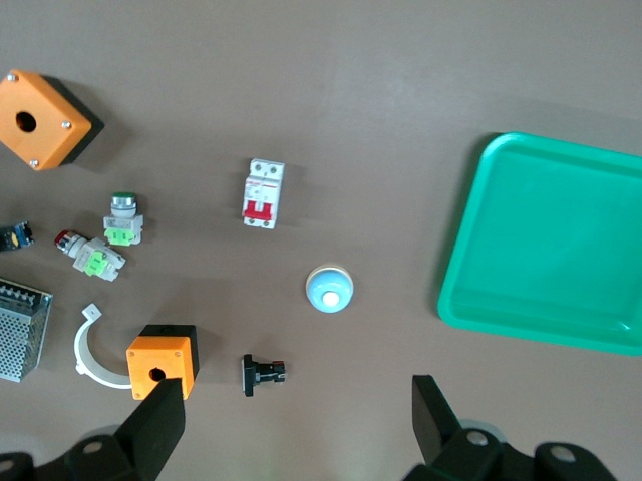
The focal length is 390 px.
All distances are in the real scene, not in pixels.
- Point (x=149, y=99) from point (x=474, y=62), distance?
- Around 15.3 inches.
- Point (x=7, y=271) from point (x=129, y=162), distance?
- Around 9.4 inches.
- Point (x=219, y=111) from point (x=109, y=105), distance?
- Around 5.2 inches.
